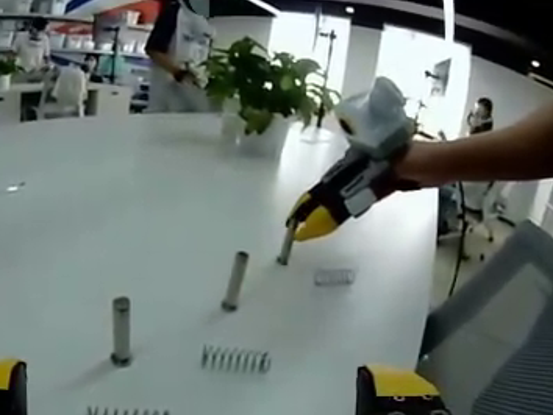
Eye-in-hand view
- What depth does the camera see the point at (x=238, y=409) at? Measure in m. A rough figure will do.
- 0.2 meters
- What's nearer the camera in this picture, the point at (x=64, y=102) or the point at (x=10, y=276)?
- the point at (x=10, y=276)
- Does the point at (x=472, y=100) appear closer to the camera than the point at (x=22, y=60) in this picture? Yes or no?
- no
